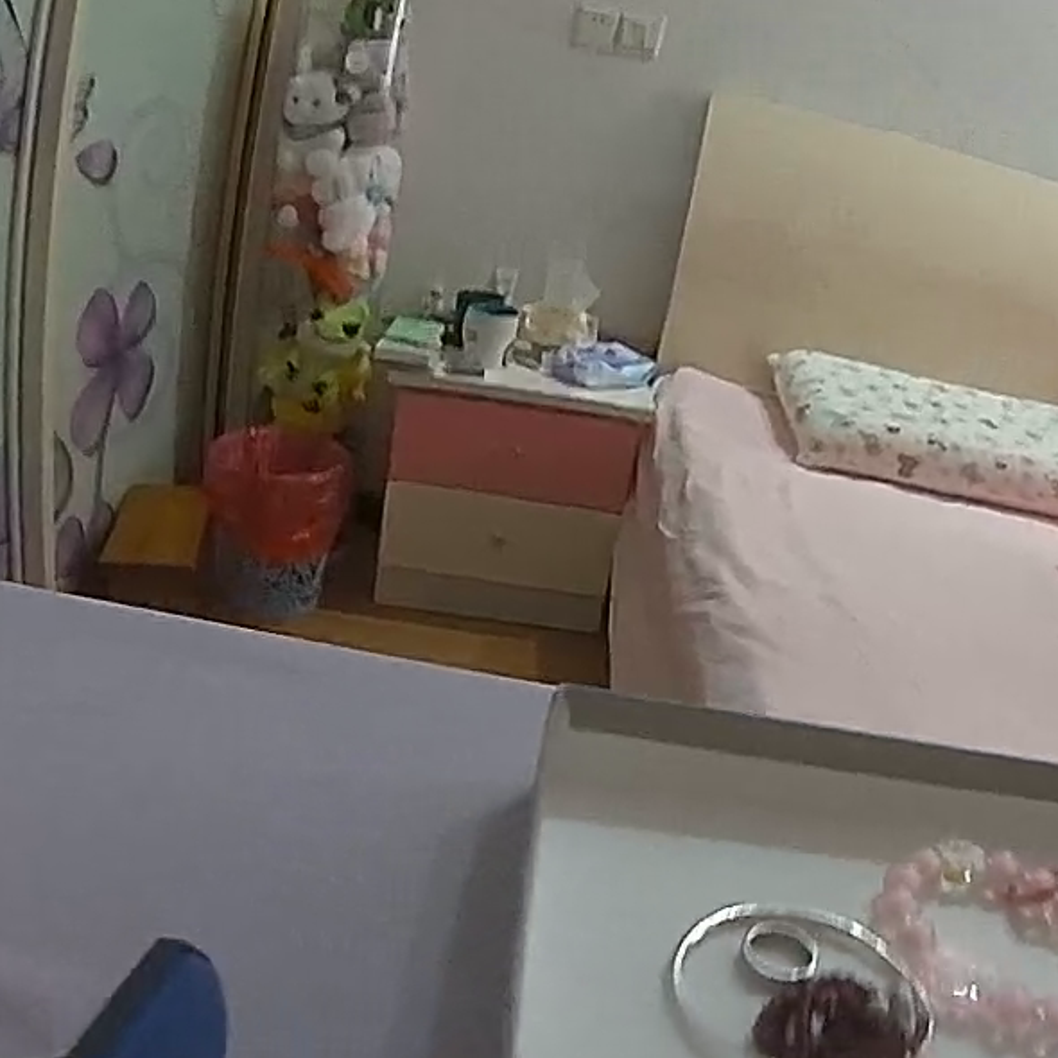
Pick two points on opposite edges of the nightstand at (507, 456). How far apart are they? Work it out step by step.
Real span ≈ 46.0 cm
Endpoints: (484, 617), (520, 368)
Span in the image = √((520 − 484)² + (617 − 368)²) = 252 px
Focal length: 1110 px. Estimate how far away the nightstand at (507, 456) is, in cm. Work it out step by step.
Depth = focal length × real span / span in the image = 1110 × 46.0 / 252 = 202.6 cm
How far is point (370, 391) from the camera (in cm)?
196.6
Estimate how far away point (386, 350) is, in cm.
180.7
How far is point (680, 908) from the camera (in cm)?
31.2
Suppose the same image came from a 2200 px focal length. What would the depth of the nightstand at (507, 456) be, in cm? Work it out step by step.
Depth = focal length × real span / span in the image = 2200 × 46.0 / 252 = 401.6 cm
